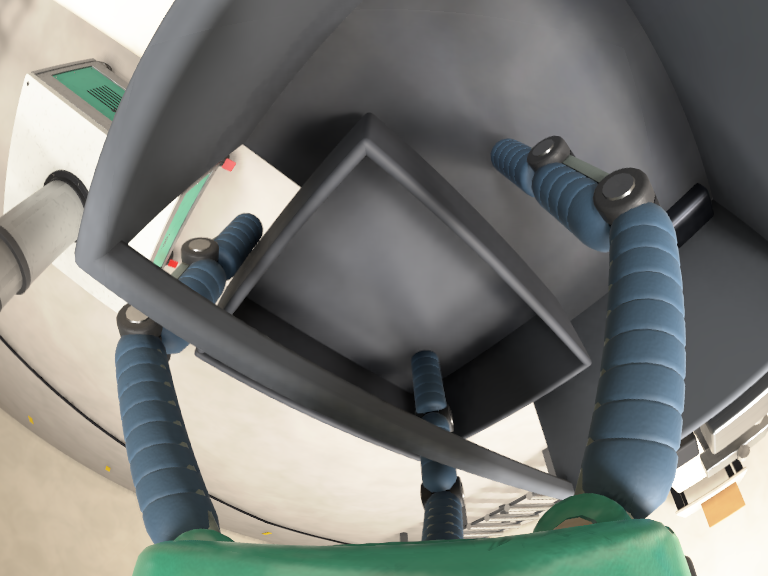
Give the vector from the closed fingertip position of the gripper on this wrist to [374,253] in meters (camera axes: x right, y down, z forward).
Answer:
(-0.009, -0.001, -0.006)

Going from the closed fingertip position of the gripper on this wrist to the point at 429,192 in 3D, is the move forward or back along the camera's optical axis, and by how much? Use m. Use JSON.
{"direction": "back", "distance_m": 0.070}

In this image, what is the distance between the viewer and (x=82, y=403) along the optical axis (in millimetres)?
1718

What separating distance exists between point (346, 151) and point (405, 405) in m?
0.165

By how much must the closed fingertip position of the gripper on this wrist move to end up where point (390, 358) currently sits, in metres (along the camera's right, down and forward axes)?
(-0.001, 0.055, 0.036)

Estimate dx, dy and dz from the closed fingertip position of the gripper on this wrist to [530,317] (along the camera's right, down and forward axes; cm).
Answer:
(7.7, 3.1, 2.0)

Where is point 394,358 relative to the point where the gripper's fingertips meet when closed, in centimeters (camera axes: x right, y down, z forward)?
(0.2, 5.5, 3.6)

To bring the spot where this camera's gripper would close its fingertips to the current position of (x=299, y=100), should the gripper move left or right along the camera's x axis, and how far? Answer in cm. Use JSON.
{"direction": "left", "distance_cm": 3.9}

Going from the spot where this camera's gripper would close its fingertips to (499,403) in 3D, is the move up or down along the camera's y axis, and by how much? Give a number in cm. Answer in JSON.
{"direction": "down", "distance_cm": 7.4}

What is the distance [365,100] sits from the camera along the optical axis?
12.9 centimetres

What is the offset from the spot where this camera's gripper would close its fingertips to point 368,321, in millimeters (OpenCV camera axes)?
(-12, 32, 18)

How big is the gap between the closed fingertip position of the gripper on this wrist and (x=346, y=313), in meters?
0.039

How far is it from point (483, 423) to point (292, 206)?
0.140 metres

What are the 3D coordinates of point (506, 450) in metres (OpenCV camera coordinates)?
(0.751, 0.996, 1.932)

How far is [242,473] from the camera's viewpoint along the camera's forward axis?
2.126 metres

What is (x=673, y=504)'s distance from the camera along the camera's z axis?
6.910 ft

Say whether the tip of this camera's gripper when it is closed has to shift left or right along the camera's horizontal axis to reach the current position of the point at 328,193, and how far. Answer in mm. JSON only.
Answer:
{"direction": "left", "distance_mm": 20}

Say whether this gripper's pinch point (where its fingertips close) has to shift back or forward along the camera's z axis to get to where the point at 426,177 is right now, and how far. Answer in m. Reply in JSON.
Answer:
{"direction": "back", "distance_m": 0.057}

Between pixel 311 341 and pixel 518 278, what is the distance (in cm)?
11.9

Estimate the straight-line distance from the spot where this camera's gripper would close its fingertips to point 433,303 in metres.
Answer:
0.033
